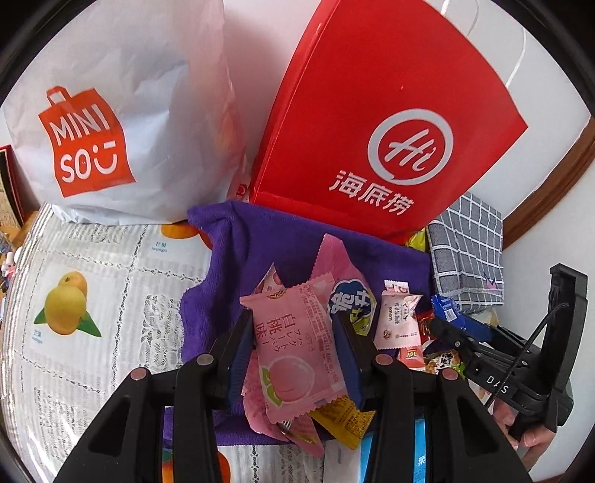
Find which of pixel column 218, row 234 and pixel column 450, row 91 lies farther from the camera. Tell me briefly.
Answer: Pixel column 218, row 234 is the more distant one.
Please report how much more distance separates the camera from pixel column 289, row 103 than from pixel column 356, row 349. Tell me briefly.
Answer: My estimate is 5.4 cm.
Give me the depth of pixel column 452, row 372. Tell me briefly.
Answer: The camera is 6.1 cm from pixel column 452, row 372.
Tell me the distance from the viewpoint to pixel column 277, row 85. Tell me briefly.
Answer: Depth: 20.4 cm.
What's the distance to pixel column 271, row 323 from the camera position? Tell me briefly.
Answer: 11.3 cm or so.
